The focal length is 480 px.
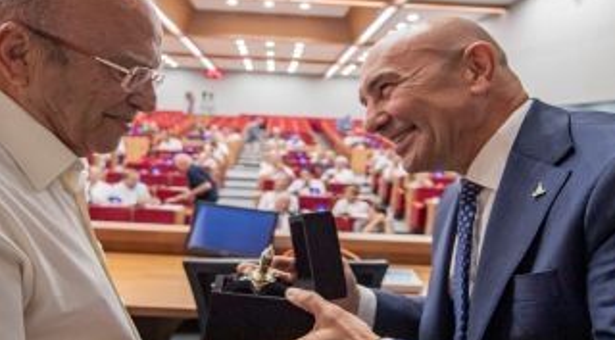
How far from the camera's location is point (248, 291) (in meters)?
1.15

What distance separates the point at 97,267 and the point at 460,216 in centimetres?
88

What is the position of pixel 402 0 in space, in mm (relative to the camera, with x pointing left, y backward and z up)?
(-1904, -10082, 3447)

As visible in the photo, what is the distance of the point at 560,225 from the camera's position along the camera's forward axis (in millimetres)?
923

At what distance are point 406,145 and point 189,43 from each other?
17262mm

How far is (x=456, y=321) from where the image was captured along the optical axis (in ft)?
3.95

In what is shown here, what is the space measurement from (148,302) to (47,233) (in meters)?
1.63

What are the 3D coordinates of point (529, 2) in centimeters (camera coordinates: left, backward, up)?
(-518, -1176, 392)

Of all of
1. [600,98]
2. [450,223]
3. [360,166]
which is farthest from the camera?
[360,166]

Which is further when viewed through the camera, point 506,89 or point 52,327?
point 506,89

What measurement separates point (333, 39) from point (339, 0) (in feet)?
19.6

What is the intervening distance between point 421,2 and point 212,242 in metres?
10.5

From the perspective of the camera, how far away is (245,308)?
102cm

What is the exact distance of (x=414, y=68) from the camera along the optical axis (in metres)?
1.18

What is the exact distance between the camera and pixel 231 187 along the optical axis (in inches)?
479

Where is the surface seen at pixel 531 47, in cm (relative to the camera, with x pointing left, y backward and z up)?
(-524, -1177, 289)

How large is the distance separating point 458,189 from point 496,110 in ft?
0.92

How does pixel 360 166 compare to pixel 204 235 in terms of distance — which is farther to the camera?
pixel 360 166

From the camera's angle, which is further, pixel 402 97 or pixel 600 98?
pixel 600 98

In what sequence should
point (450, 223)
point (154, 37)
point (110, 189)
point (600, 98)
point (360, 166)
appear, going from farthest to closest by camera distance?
1. point (360, 166)
2. point (600, 98)
3. point (110, 189)
4. point (450, 223)
5. point (154, 37)

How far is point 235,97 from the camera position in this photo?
2935 cm

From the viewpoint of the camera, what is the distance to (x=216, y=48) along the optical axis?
20337 millimetres

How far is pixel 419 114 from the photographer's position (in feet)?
3.87
